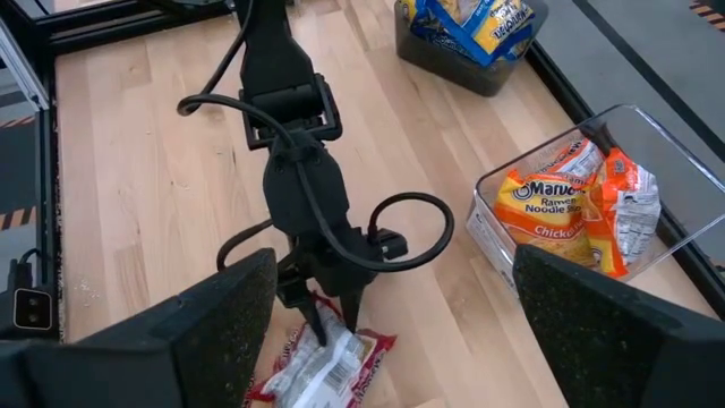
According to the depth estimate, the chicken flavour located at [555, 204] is 39.5 centimetres from the camera.
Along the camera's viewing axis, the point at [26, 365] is 3.7 centimetres out.
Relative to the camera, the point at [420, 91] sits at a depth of 56.5 centimetres.
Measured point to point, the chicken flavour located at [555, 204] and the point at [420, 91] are 27.1 centimetres apart.
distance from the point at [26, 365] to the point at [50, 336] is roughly 49.8 centimetres
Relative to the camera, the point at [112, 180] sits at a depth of 49.7 centimetres.
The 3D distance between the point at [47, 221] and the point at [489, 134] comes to 60.9 centimetres.
